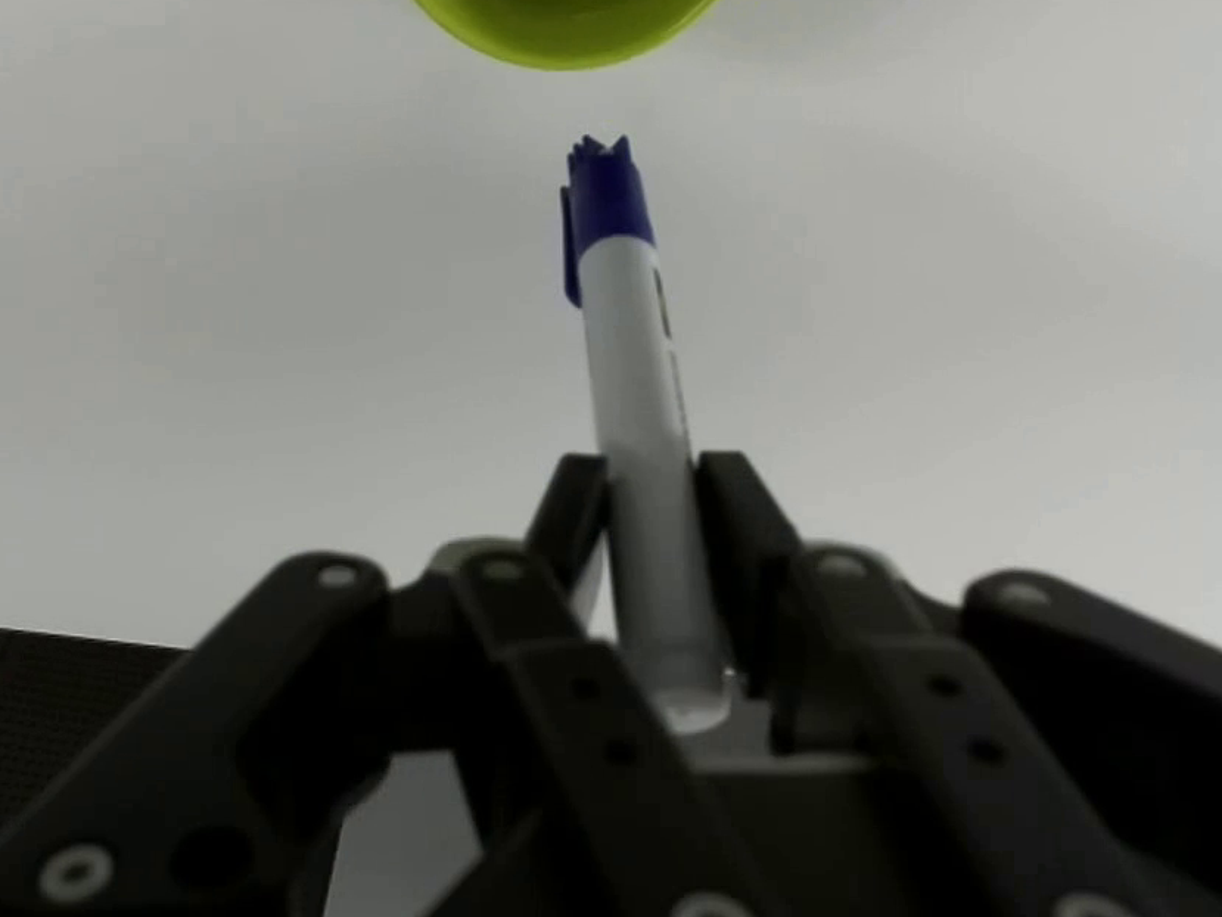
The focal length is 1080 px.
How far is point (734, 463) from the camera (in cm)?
16.1
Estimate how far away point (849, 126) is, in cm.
35.4
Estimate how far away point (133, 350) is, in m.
0.45
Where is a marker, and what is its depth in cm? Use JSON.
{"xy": [667, 631], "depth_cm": 14.1}
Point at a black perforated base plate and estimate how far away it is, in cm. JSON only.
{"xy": [58, 683], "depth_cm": 92.1}
